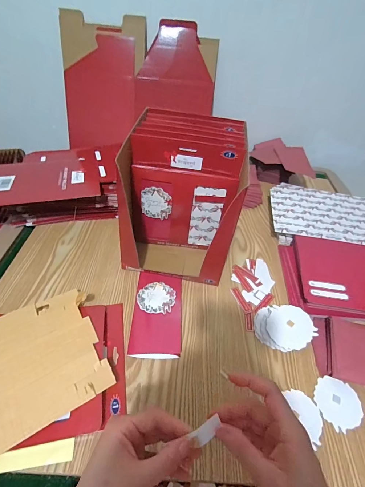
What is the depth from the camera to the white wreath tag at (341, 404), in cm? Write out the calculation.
Edge pixels: (324, 376), (352, 429)
Physical span across the view ≈ 9.1 cm
Span in the image = √((352 - 324)² + (429 - 376)²) = 60 px
Focal length ≈ 270 px
Depth = focal length × physical span / span in the image = 270 × 9.1 / 60 = 41.0 cm
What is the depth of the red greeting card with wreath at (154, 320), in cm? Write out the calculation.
Edge pixels: (165, 275), (153, 358)
Physical span across the view ≈ 15.1 cm
Span in the image = √((165 - 153)² + (358 - 275)²) = 84 px
Depth = focal length × physical span / span in the image = 270 × 15.1 / 84 = 48.5 cm
